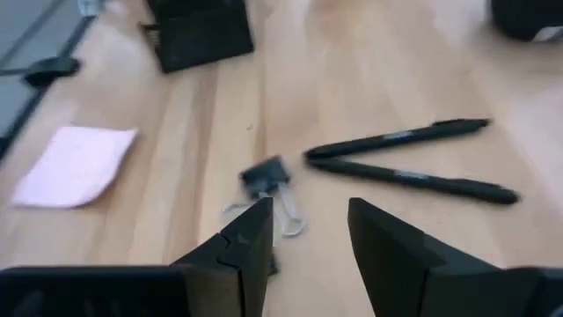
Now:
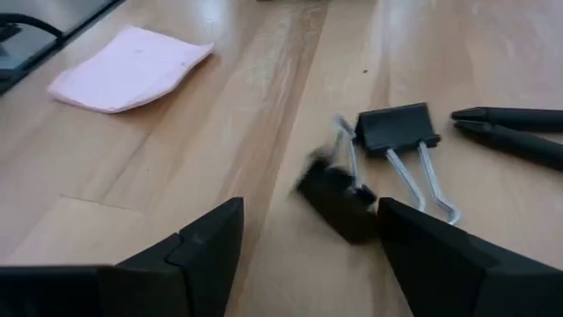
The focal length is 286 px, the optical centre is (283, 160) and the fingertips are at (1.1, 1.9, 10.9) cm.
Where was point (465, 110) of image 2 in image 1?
[308, 150]
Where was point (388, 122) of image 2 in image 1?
[258, 173]
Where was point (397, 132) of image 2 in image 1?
[264, 179]
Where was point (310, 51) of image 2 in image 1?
[209, 118]
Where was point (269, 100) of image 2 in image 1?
[185, 169]
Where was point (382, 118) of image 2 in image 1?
[254, 171]
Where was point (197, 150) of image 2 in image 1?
[142, 223]
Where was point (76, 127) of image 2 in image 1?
[48, 224]
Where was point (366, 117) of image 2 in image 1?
[245, 173]
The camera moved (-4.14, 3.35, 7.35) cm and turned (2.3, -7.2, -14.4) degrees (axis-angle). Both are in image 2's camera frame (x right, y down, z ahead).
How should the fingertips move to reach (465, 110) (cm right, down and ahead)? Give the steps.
Same point in image 1: (308, 150)
Lens distortion: small
Corrected for the turn = (308, 150) rotated by (-2.3, 7.2, 14.4) degrees = (345, 173)
Parallax in x = 345 - 465 = -120 px
Pixels from centre = 345 - 283 = 62 px
Depth = (focal length · move right - pixels from centre · move ahead) / parallax = (286 · (-4.14) - 62 · 7.35) / (-120) = (-1184.04 - 455.7) / (-120) = -1639.74 / (-120) = 13.7 cm
Right of the camera = (x - centre x) · depth / focal length = (465 - 283) · 13.7 / 286 = 8.7 cm
Down from the camera = (y - centre y) · depth / focal length = (110 - 160) · 13.7 / 286 = -2.4 cm
From the fingertips = (right, down, depth) - fingertips = (8.7, -2.4, 13.7) - (1.1, 1.9, 10.9) = (7.6, -4.3, 2.8) cm
Between the fingers? no
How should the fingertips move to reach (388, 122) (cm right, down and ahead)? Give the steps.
Same point in image 1: (258, 173)
Lens distortion: small
Corrected for the turn = (258, 173) rotated by (-2.3, 7.2, 14.4) degrees = (290, 182)
Parallax in x = 290 - 388 = -98 px
Pixels from centre = 290 - 283 = 7 px
Depth = (focal length · move right - pixels from centre · move ahead) / parallax = (286 · (-4.14) - 7 · 7.35) / (-98) = (-1184.04 - 51.45) / (-98) = -1235.49 / (-98) = 12.6 cm
Right of the camera = (x - centre x) · depth / focal length = (388 - 283) · 12.6 / 286 = 4.6 cm
Down from the camera = (y - centre y) · depth / focal length = (122 - 160) · 12.6 / 286 = -1.7 cm
From the fingertips = (right, down, depth) - fingertips = (4.6, -1.7, 12.6) - (1.1, 1.9, 10.9) = (3.5, -3.6, 1.7) cm
Between the fingers? no
